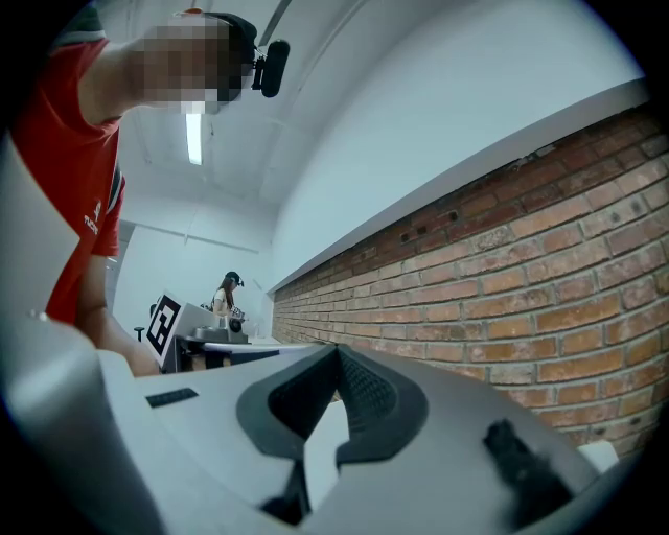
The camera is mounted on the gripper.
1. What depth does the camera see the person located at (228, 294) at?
About 1.75 metres from the camera.
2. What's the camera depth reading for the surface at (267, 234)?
2.73 metres.
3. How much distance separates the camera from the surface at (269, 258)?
Maybe 2.64 metres.
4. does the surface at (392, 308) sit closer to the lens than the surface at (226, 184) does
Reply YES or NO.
YES
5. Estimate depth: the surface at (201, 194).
2.21 metres, roughly.
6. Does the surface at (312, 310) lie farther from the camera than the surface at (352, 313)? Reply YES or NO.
YES
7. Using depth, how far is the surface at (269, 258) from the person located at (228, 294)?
It comes to 1.03 metres.
